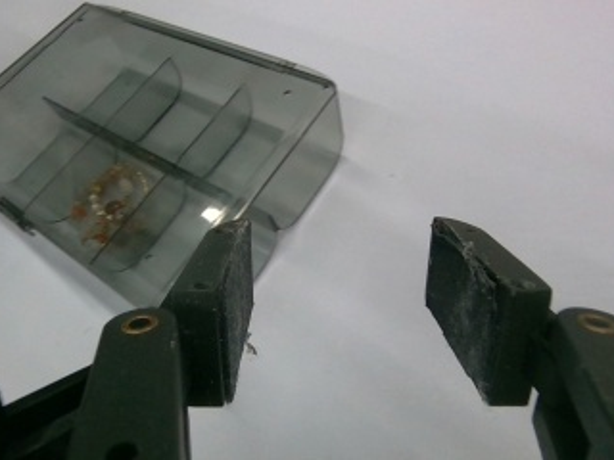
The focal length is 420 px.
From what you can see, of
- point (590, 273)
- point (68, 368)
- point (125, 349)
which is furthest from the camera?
point (68, 368)

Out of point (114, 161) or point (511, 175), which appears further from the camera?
point (114, 161)

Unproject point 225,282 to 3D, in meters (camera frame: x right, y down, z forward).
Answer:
(-0.015, 0.009, 0.075)

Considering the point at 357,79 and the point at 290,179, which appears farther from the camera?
the point at 357,79

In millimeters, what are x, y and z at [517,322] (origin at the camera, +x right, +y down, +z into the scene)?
(36, 16, 70)

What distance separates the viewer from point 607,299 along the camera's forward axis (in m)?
0.164

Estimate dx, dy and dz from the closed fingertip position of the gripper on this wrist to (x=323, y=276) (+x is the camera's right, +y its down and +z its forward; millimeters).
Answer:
(-2, 15, 80)

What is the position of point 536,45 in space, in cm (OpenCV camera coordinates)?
(12.8, -10.4, 23.1)

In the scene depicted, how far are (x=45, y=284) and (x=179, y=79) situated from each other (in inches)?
5.60

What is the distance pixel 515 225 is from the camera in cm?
18.5

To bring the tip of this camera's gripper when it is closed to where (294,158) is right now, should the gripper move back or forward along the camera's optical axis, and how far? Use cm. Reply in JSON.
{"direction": "forward", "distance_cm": 6.4}

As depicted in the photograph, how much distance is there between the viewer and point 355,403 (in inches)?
6.48

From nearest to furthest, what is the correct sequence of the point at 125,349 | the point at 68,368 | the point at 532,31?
the point at 125,349
the point at 68,368
the point at 532,31

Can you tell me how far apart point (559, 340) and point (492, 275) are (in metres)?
0.014

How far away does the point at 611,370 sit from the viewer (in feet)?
0.186

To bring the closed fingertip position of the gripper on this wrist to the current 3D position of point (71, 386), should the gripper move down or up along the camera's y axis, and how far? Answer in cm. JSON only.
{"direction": "down", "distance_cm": 1.8}

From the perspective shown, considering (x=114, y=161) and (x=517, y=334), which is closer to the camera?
(x=517, y=334)

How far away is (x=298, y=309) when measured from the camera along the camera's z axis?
0.188m

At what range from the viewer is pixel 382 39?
256 millimetres

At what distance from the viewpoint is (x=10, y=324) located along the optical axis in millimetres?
214

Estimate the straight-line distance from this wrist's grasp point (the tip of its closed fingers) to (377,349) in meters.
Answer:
0.077

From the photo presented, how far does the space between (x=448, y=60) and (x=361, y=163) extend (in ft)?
0.278

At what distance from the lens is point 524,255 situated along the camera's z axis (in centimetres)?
17.8

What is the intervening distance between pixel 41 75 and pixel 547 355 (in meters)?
0.289

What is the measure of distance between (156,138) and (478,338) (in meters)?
0.227

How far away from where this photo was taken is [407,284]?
18.3cm

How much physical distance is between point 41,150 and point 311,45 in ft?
0.614
